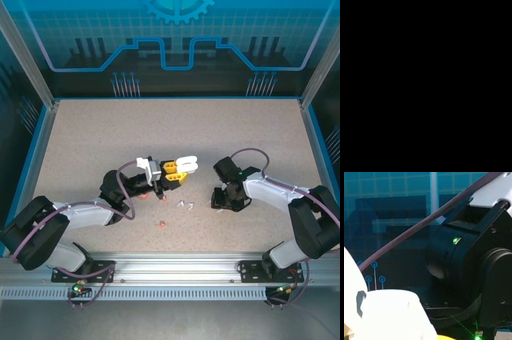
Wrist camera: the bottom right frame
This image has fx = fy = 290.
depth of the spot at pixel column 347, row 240 719 millimetres
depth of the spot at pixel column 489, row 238 216 millimetres
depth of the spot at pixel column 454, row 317 224 millimetres
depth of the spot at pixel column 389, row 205 684 millimetres
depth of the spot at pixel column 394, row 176 666 millimetres
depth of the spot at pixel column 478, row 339 237 millimetres
